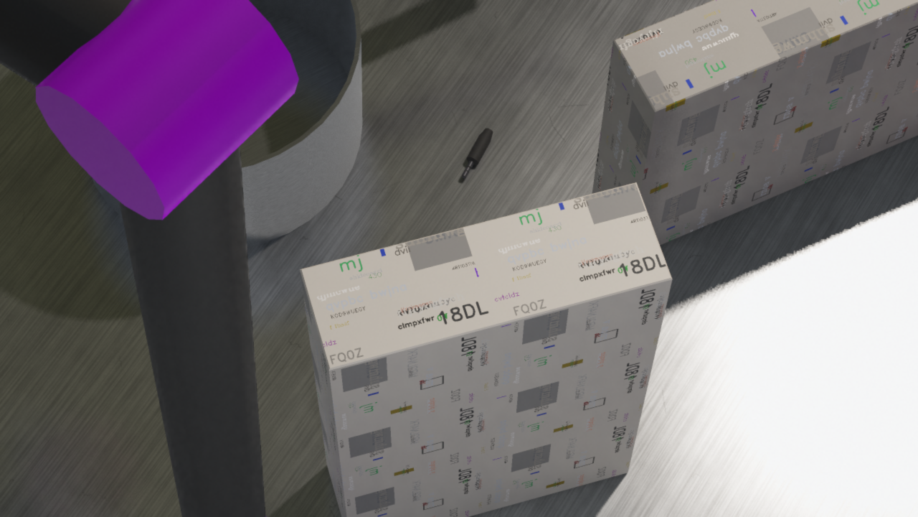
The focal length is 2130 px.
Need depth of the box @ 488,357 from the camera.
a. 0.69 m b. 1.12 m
b
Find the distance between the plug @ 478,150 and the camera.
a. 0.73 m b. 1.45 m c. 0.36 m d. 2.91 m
b
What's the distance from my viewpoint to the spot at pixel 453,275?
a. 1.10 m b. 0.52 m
a
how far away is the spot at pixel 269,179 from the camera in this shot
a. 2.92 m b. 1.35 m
b
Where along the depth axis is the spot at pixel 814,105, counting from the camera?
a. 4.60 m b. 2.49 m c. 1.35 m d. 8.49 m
c
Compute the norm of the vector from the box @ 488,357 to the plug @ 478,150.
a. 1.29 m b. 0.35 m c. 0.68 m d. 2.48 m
b
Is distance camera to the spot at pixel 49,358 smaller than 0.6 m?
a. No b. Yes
a
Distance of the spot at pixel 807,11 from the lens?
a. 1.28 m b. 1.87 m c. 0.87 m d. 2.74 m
a
